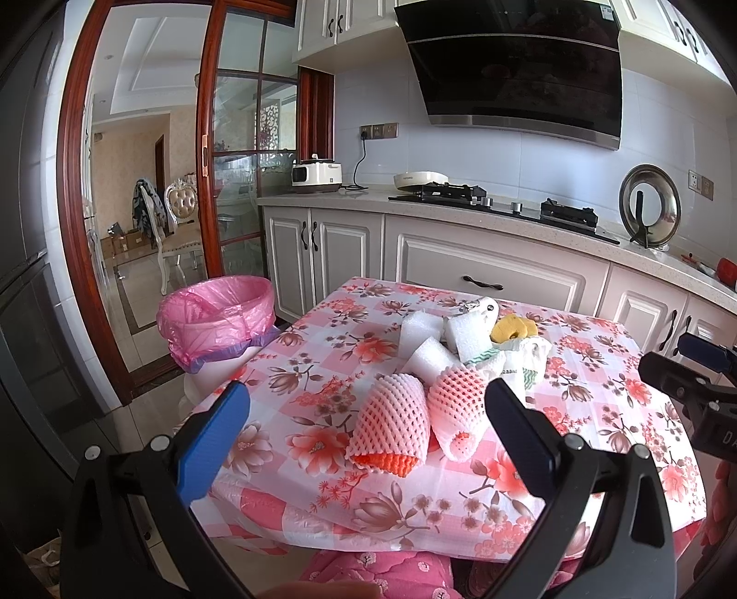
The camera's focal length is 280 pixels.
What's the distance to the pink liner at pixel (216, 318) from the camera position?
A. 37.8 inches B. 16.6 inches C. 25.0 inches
B
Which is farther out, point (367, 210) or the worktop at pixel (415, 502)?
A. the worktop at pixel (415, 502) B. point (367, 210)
B
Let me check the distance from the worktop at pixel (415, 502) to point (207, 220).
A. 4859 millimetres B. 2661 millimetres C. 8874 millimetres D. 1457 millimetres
D
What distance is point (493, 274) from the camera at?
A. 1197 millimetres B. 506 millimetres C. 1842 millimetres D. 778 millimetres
D
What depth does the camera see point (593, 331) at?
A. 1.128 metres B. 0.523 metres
B
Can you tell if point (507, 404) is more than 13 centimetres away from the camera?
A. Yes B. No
B
